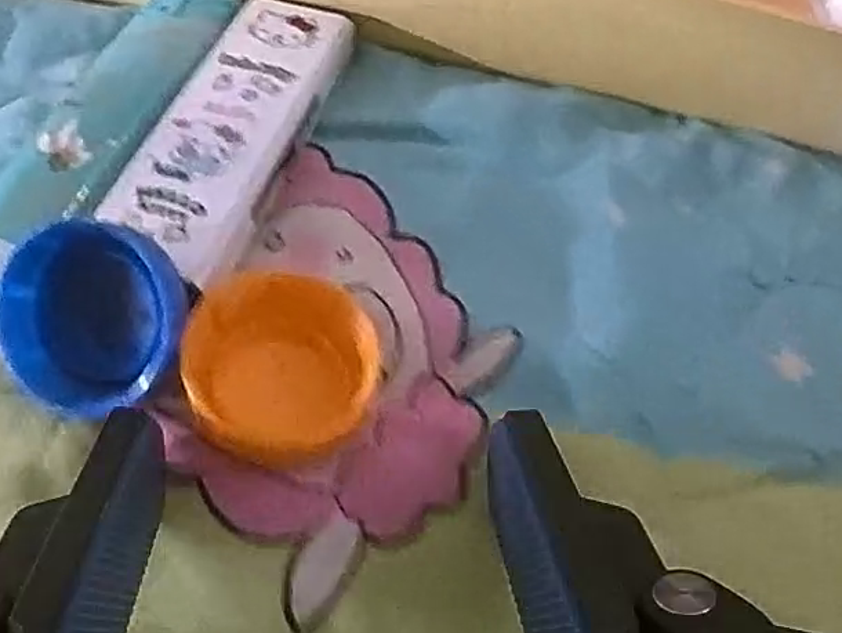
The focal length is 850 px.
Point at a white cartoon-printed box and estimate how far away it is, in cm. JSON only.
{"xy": [232, 125], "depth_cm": 16.0}
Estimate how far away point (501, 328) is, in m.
0.144
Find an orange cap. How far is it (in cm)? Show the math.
Pixel: (280, 364)
Edges: (183, 338), (376, 399)
Size in pixels = sqrt((376 - 183)**2 + (399 - 338)**2) = 202 px
Real size ~ 3.1 cm
Distance = focal length * real size / size in pixels = 850 * 3.1 / 202 = 13.0 cm
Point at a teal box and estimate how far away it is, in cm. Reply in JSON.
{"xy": [112, 105], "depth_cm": 16.3}
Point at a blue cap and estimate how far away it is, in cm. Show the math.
Pixel: (86, 315)
Edges: (64, 417), (110, 223)
Size in pixels = sqrt((110 - 64)**2 + (417 - 223)**2) = 199 px
Real size ~ 3.1 cm
Distance = focal length * real size / size in pixels = 850 * 3.1 / 199 = 13.2 cm
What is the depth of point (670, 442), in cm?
13.0
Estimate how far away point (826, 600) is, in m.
0.110
